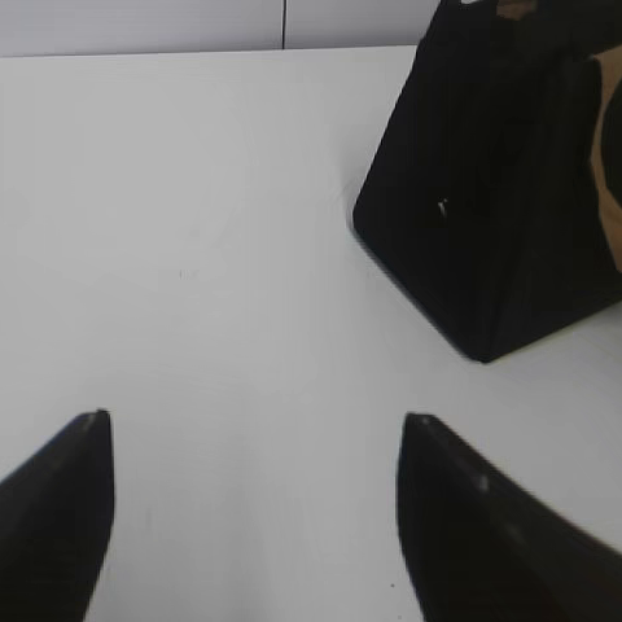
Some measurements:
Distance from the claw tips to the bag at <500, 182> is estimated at 12.1 inches.
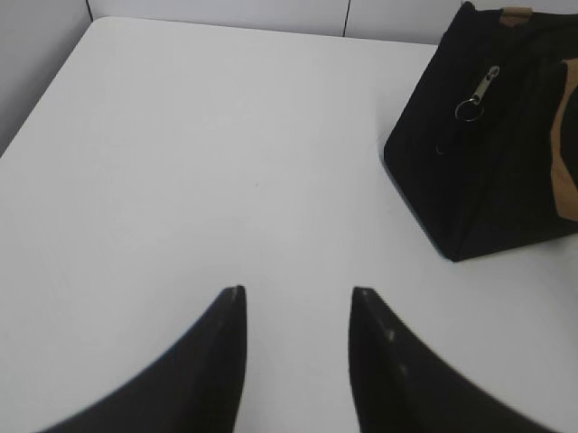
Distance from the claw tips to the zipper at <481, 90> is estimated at 12.7 inches.
